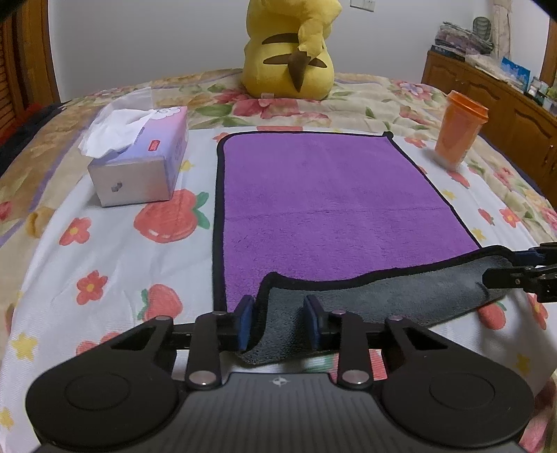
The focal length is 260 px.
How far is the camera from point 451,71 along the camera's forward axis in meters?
1.154

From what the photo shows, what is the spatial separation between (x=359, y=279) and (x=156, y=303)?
15.6 centimetres

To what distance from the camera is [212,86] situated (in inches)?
24.54

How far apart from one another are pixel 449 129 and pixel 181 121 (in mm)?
415

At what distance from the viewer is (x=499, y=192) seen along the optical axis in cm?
39.2

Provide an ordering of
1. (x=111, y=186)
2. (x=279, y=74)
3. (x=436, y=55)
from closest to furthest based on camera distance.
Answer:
(x=111, y=186) → (x=279, y=74) → (x=436, y=55)

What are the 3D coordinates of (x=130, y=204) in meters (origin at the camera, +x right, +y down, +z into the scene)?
(-0.165, -0.040, 0.247)

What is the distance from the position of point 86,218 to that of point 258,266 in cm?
20.3

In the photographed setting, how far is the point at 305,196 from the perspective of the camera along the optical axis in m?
0.271

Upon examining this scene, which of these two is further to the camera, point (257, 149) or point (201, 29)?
point (201, 29)

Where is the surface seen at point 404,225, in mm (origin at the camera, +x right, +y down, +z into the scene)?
(132, -17, 256)

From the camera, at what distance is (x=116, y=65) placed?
1.054m

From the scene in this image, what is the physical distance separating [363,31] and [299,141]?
1548 millimetres

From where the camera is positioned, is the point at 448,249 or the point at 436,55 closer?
the point at 448,249

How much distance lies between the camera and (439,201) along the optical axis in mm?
298

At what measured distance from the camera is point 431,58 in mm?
1287

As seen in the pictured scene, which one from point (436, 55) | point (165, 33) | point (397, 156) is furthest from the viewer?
point (436, 55)

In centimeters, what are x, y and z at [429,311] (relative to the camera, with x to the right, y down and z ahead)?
(11.6, 5.5, 17.4)

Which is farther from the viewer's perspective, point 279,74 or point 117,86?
point 117,86

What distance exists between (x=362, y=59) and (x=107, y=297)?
1.855 m

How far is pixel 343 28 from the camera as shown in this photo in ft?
3.844

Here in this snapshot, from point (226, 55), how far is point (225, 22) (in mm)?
225

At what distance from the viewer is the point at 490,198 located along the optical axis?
34.1cm
